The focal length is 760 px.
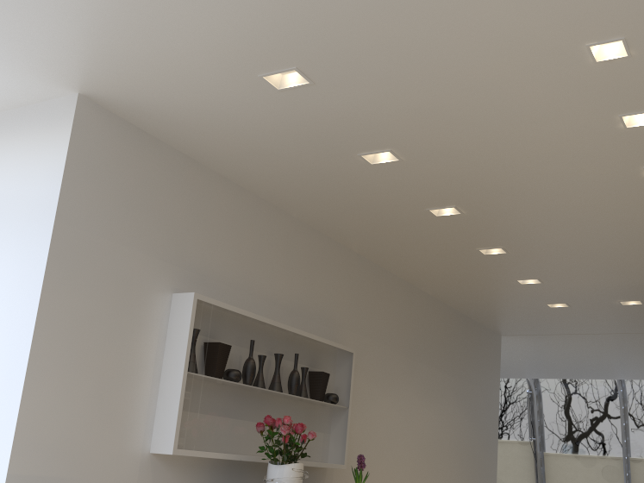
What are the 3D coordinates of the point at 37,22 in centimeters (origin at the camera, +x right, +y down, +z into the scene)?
(-125, -96, 348)

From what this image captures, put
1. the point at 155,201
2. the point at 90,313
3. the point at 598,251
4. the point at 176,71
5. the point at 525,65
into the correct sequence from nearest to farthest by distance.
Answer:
the point at 525,65 < the point at 176,71 < the point at 90,313 < the point at 155,201 < the point at 598,251

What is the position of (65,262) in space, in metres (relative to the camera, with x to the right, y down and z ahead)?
(-1.30, 0.11, 3.93)

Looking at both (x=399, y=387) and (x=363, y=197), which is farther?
(x=399, y=387)

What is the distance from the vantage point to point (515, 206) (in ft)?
16.6

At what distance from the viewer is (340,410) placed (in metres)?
5.74

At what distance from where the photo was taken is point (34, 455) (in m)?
3.68

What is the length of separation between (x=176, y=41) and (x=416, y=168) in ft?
5.63

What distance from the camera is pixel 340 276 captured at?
6222 mm

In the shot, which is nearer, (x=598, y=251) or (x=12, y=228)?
(x=12, y=228)

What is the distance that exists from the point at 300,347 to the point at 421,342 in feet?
7.83

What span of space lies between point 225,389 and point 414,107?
2.04m

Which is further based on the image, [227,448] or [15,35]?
[227,448]

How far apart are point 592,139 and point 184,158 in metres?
2.39

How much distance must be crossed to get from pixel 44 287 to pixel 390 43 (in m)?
2.03

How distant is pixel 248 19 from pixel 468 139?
57.7 inches

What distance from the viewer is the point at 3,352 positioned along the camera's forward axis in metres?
3.81

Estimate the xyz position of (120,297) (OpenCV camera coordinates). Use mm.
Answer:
(-1098, 305, 4220)

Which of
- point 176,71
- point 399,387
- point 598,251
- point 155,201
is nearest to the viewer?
point 176,71

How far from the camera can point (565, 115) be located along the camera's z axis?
3787 millimetres

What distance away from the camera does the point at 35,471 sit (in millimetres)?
3674

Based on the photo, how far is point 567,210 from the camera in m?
5.04

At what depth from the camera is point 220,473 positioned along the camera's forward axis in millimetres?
4788
